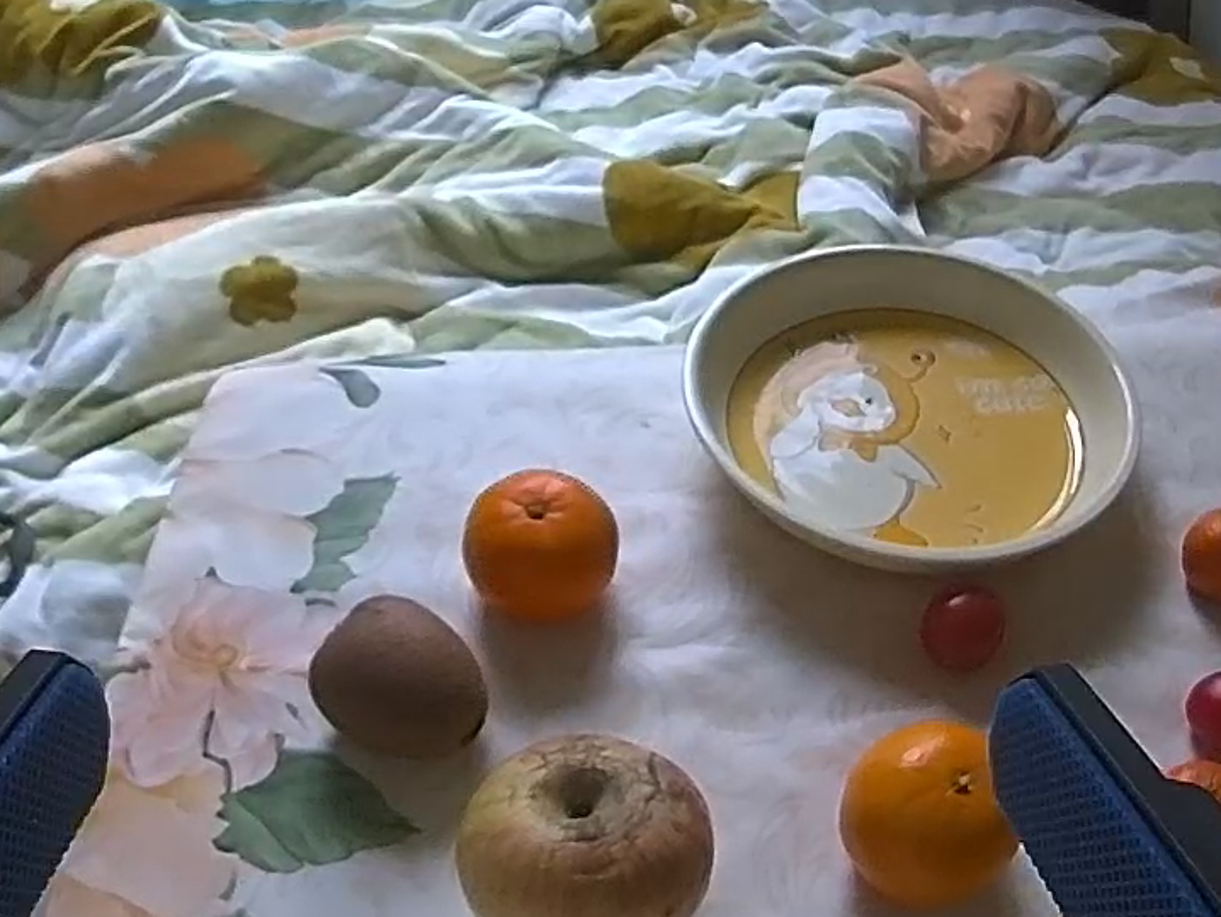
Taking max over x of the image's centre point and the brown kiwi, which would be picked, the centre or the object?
the centre
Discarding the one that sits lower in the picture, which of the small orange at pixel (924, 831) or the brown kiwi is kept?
the brown kiwi
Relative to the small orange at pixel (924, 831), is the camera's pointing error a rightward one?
no
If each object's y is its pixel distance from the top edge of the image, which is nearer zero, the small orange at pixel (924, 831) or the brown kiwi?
the brown kiwi
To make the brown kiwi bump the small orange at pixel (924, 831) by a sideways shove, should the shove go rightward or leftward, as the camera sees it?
rightward
